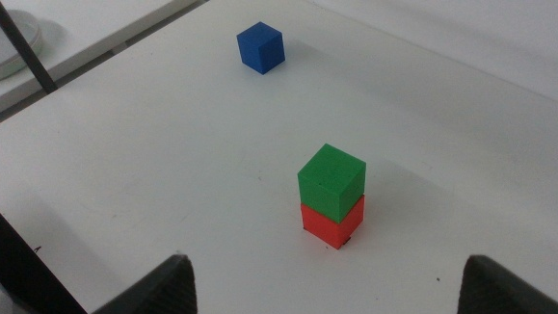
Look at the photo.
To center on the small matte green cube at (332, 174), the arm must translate right.
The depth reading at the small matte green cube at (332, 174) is 0.429 meters.
